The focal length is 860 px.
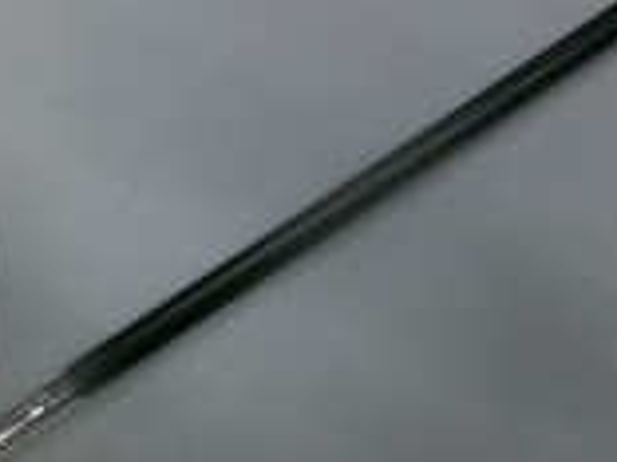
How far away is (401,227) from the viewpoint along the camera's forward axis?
0.468 ft

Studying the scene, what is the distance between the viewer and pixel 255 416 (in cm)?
14.0

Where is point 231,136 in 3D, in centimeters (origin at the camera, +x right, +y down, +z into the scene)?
(-1.3, -1.6, 14.4)

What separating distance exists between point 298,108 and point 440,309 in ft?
0.133

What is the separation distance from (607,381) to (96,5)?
10.5cm

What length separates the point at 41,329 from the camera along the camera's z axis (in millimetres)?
141

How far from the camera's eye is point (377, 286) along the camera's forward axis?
0.142m

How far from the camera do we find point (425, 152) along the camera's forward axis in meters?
0.143

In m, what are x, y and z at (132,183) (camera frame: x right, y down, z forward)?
(-0.030, -0.008, 0.143)

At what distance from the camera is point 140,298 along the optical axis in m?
0.141

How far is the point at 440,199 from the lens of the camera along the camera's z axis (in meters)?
0.143

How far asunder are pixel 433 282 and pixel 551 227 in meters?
0.022

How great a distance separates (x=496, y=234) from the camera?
0.143 m

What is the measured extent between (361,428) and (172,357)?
3.2 centimetres

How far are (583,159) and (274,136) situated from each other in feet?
0.169

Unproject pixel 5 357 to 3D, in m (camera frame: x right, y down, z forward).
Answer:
(-0.049, 0.020, 0.141)

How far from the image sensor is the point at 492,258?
142 millimetres

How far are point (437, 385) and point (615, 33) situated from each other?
0.066 m
